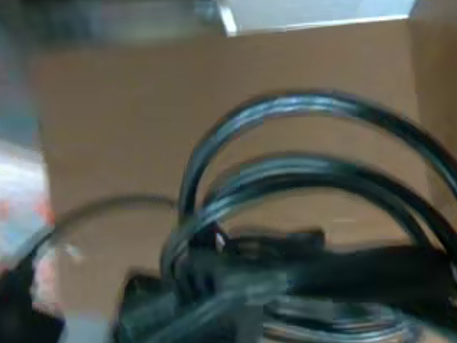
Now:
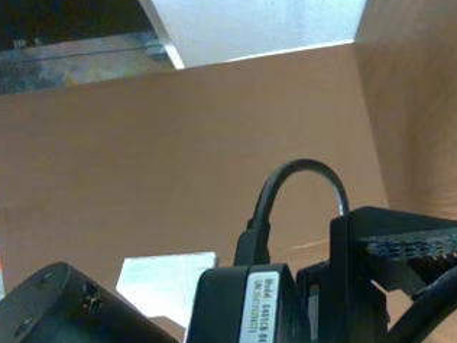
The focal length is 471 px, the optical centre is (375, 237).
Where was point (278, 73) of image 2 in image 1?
[329, 44]
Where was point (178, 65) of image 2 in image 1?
[231, 29]
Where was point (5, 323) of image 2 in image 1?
moved
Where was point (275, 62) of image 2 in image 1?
[327, 33]
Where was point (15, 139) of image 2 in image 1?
[68, 90]
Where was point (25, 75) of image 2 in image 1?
[81, 27]
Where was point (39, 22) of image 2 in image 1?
out of view
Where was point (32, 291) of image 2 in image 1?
moved
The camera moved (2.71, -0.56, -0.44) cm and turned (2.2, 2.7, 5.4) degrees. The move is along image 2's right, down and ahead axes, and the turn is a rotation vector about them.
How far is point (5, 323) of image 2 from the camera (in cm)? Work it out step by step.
Same point in image 1: it moved, so can't triangulate
Depth ≈ 17.7 cm
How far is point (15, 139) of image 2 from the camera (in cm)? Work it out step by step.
Same point in image 1: (68, 90)
Lens distortion: too large to triangulate
Depth ≈ 90.3 cm
